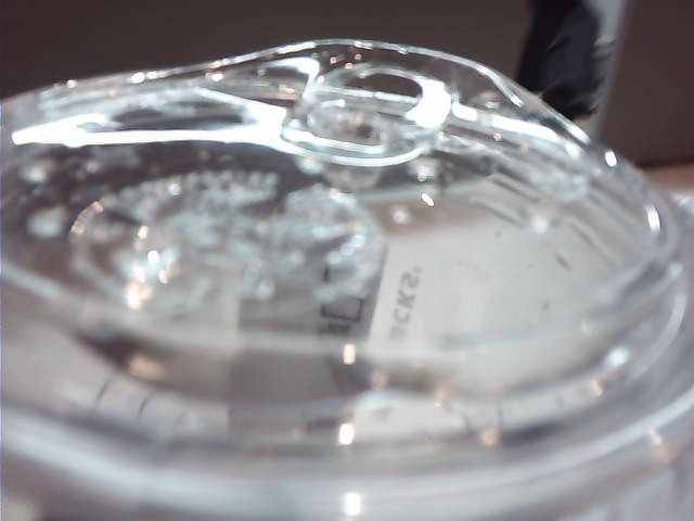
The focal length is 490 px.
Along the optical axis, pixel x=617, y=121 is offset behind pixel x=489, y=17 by 211 mm.
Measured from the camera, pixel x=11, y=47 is 450 mm away.
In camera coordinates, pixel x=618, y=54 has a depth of 764 mm.
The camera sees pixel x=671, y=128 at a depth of 870 mm.
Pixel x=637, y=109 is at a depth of 826 mm.
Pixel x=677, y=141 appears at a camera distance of 890 mm.
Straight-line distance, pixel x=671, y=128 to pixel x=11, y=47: 969 mm.
